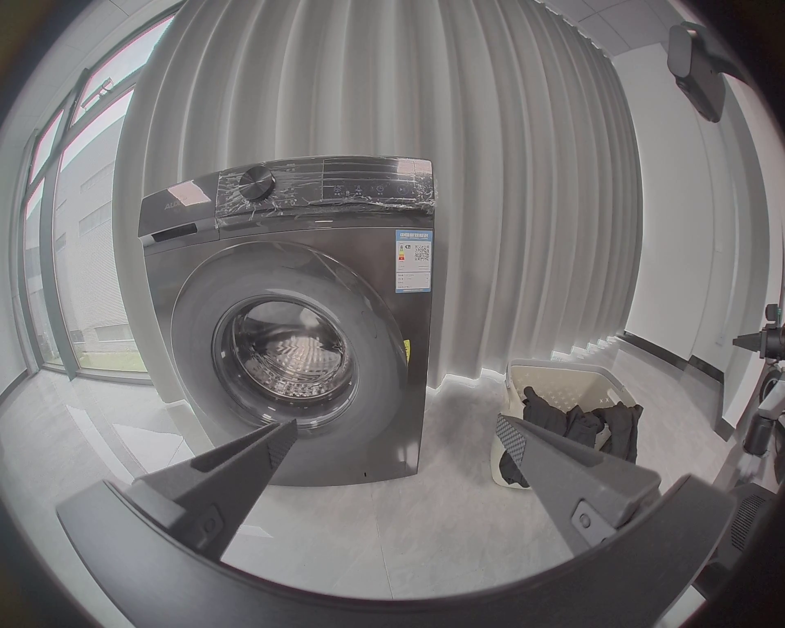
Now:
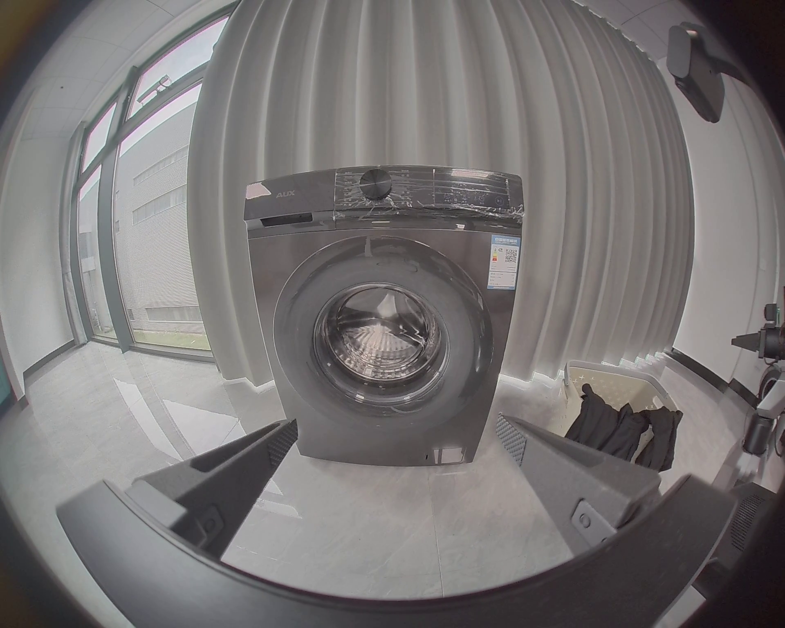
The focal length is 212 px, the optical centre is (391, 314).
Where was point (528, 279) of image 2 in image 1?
[465, 275]
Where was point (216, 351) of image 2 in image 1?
[152, 373]
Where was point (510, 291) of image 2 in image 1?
[424, 293]
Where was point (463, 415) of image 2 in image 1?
[393, 429]
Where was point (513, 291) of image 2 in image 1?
[429, 293]
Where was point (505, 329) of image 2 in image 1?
[424, 335]
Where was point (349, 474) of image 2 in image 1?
[289, 497]
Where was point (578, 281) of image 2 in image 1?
[520, 274]
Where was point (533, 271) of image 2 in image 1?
[471, 267]
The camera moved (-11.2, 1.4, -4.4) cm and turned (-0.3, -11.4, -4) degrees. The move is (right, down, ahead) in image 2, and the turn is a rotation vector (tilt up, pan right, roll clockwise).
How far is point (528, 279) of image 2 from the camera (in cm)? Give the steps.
Match in image 1: (465, 275)
Lens distortion: too large to triangulate
Depth by eye ≈ 88.5 cm
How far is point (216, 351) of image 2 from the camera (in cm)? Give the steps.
Match in image 1: (152, 373)
Lens distortion: too large to triangulate
Depth by eye ≈ 93.5 cm
